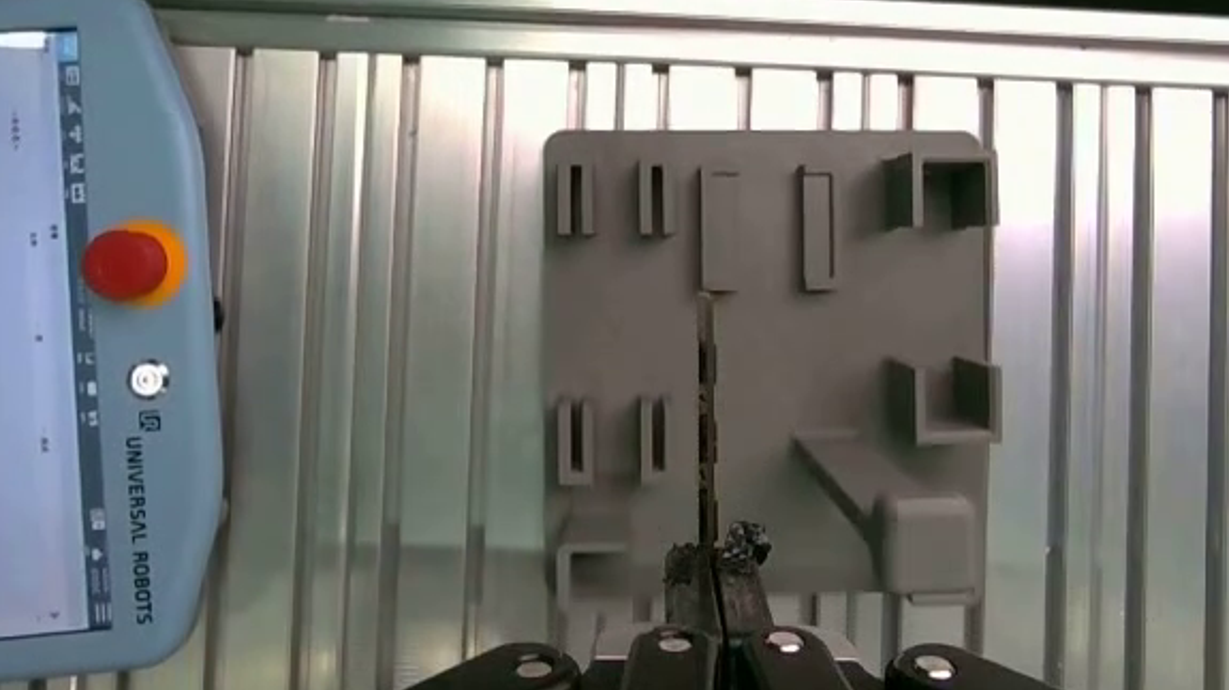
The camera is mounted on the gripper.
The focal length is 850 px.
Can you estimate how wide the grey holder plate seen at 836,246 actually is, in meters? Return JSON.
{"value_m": 0.200}
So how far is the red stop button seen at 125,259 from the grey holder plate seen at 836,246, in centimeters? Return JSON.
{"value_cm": 30.1}
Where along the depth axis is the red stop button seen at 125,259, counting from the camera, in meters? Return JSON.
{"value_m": 0.339}
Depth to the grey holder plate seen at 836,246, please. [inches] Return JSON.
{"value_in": 15.2}
